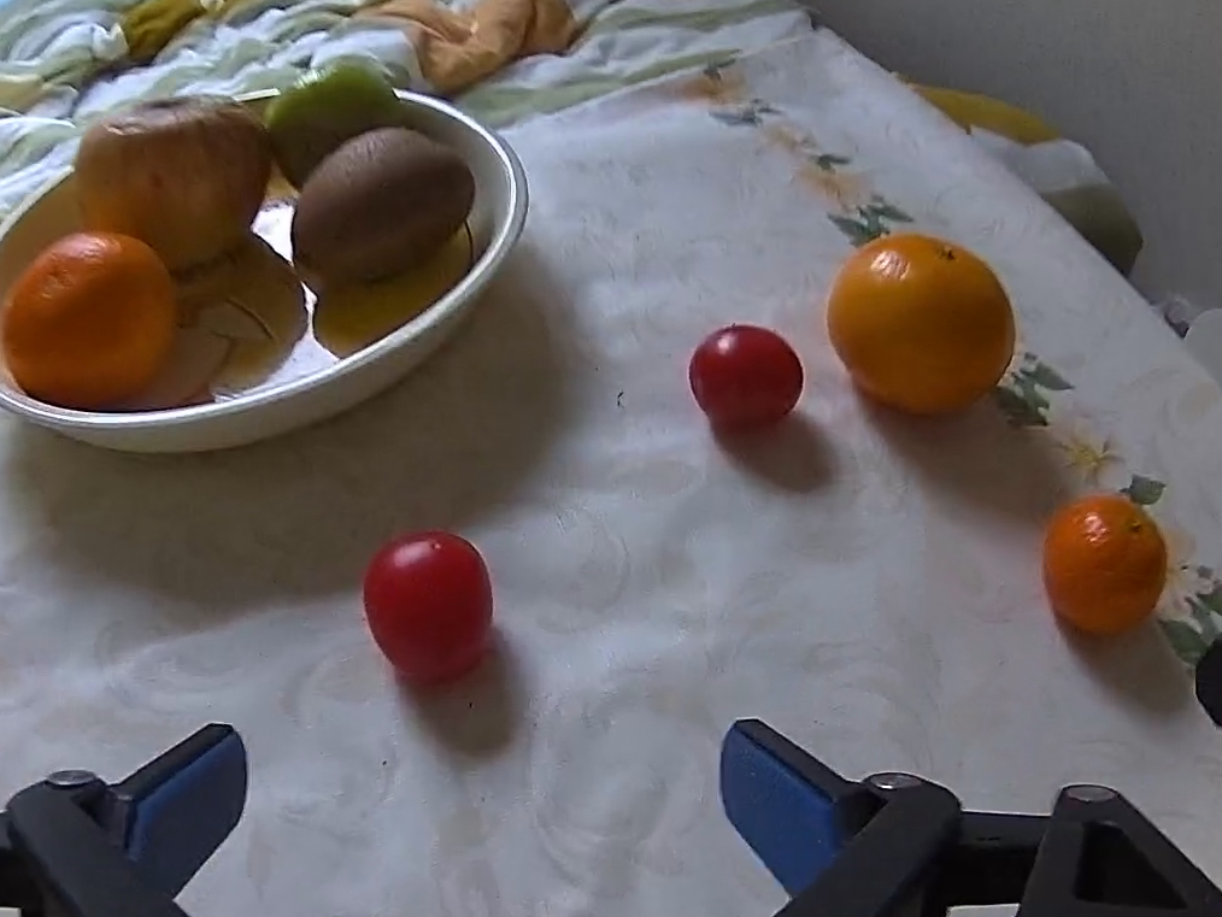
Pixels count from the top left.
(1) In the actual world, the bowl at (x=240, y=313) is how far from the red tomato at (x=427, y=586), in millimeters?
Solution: About 141 millimeters
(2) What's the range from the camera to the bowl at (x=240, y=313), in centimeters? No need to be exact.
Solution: About 29 centimeters
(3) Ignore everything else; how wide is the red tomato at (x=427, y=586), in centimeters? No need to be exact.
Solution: About 3 centimeters
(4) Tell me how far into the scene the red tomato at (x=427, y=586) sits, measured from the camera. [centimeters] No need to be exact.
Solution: About 20 centimeters
